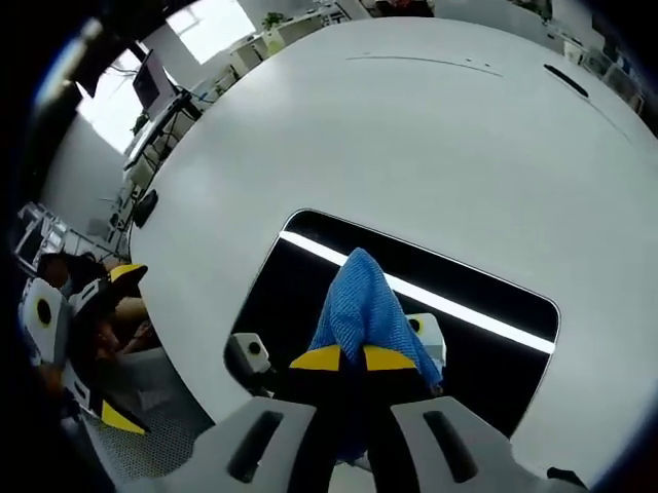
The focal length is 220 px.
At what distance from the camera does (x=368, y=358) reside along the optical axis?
0.09 metres

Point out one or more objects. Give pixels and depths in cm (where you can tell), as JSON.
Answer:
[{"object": "cloth", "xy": [355, 293], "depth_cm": 11.1}, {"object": "mirror", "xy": [484, 354]}]

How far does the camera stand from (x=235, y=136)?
0.30 metres

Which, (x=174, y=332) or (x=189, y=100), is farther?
(x=189, y=100)

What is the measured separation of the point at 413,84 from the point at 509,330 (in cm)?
30.4

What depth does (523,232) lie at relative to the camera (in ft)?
0.39

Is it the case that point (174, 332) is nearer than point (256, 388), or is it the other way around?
point (256, 388)

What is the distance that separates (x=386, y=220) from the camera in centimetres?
15.9

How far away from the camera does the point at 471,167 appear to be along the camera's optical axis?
15.3 cm

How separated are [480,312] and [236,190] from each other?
0.887 ft

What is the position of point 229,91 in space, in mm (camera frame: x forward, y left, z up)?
(506, 361, 518)

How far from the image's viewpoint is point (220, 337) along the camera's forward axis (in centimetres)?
16.9

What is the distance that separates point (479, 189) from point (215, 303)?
0.856 feet

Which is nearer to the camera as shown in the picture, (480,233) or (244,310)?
(480,233)

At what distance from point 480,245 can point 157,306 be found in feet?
1.26

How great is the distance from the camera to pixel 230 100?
0.44m

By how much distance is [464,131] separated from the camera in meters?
0.17

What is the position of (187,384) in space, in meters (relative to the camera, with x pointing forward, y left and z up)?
(0.163, 0.172, -0.155)
